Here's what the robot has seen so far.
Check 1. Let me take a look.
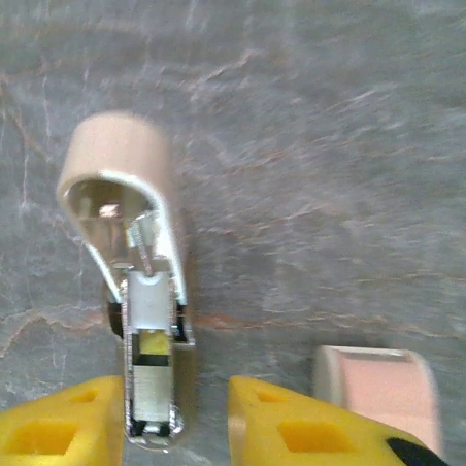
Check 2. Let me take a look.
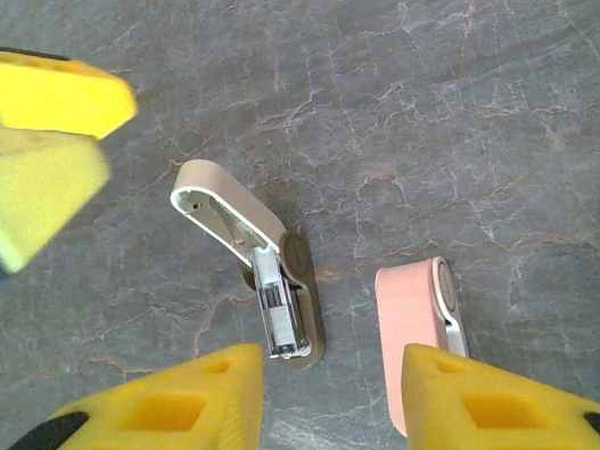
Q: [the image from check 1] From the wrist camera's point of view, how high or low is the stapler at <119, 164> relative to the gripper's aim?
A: 5.3cm up
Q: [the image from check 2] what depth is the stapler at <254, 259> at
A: roughly 21.7cm
